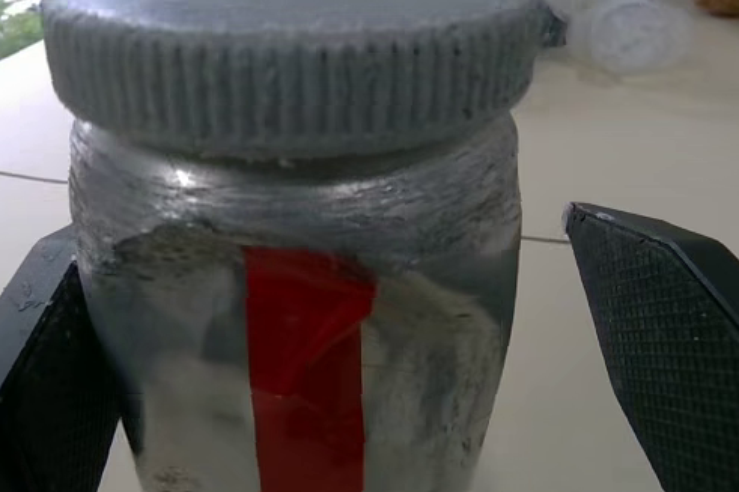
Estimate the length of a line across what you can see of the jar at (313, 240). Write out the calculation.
Actual size ≈ 4.7 cm
Opposite edges: (79, 240), (518, 240)
Size in the image = 518 − 79 = 439 px
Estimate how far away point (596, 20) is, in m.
0.315
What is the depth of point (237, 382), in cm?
6.2
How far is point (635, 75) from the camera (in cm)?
31.4
